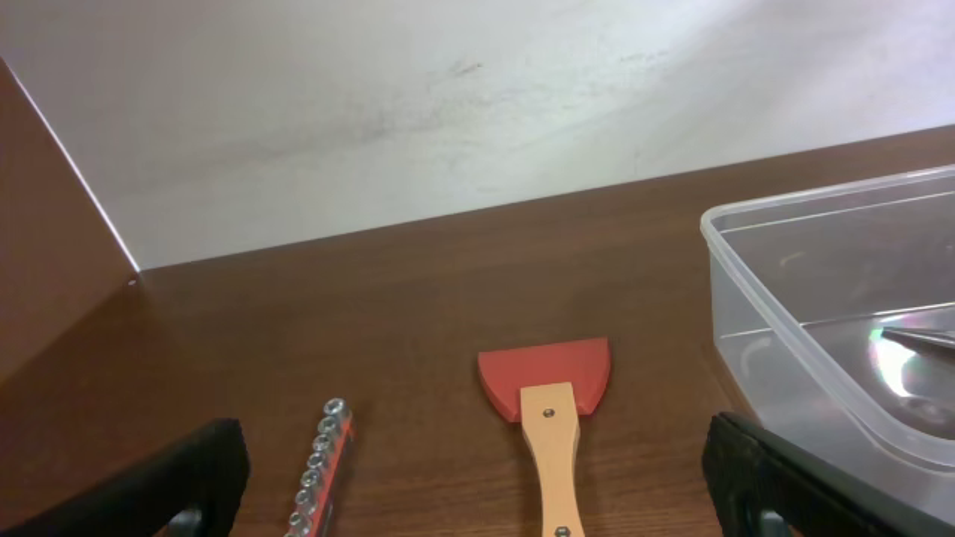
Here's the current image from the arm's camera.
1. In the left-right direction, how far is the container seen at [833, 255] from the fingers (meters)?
Right 0.225 m.
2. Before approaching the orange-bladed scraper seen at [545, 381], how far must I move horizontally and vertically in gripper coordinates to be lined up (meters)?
Right 0.045 m, down 0.141 m.
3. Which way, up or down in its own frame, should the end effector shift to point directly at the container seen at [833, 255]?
Down.
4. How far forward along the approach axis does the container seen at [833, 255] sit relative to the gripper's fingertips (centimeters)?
20.7 cm.
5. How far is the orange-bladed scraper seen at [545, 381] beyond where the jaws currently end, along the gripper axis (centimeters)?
19.2 cm.
